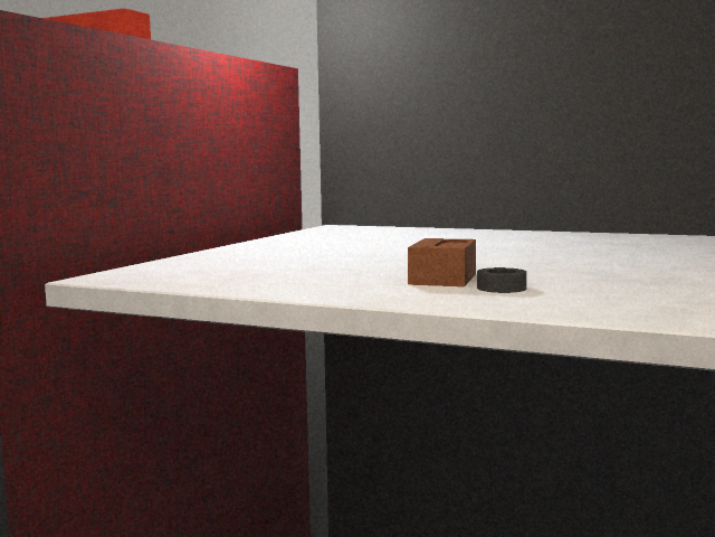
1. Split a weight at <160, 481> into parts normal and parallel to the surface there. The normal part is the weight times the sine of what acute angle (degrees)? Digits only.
0
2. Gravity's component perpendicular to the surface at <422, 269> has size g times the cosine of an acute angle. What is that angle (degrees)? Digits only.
90
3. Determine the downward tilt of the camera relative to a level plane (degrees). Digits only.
9
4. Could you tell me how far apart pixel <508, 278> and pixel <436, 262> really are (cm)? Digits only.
9
